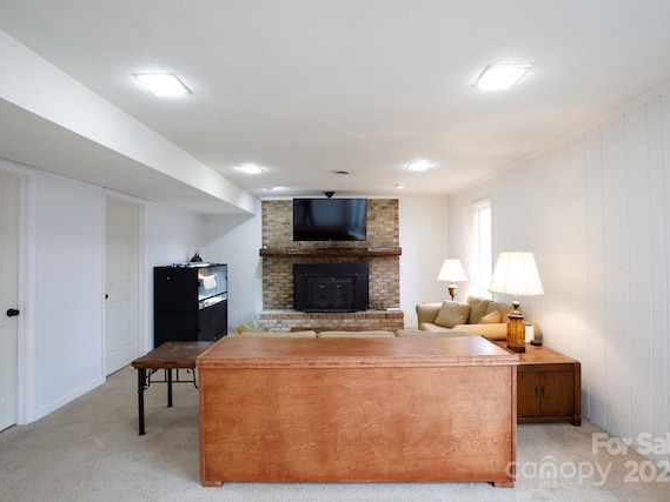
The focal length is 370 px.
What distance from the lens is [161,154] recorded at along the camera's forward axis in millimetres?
3122

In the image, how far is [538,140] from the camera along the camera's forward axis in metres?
3.31

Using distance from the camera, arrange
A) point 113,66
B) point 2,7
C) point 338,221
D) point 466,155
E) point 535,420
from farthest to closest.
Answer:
point 338,221 → point 466,155 → point 535,420 → point 113,66 → point 2,7

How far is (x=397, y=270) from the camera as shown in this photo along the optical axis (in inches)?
258

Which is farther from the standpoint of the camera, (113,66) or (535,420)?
(535,420)

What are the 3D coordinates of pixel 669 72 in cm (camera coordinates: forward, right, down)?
(207, 188, -100)

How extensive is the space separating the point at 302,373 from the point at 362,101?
173 centimetres

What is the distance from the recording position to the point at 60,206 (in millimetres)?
3387

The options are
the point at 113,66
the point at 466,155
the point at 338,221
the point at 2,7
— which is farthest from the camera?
the point at 338,221

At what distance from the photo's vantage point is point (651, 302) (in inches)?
91.7

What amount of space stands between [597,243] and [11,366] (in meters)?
4.65

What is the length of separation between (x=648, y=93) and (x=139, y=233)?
17.0 ft

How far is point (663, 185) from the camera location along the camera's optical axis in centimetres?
224

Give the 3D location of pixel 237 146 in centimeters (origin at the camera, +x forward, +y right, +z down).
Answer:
(340, -90, -96)

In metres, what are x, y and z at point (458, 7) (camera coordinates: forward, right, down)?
(1.49, 0.50, -0.98)

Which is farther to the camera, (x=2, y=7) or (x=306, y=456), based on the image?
(x=306, y=456)

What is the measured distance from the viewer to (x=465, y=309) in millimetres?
4590

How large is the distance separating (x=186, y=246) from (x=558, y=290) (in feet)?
17.1

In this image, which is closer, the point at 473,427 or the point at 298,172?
the point at 473,427

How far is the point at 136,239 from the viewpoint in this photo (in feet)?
15.6

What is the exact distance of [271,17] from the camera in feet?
5.12

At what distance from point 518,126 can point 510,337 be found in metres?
1.74

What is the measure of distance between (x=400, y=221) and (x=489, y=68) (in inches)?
181
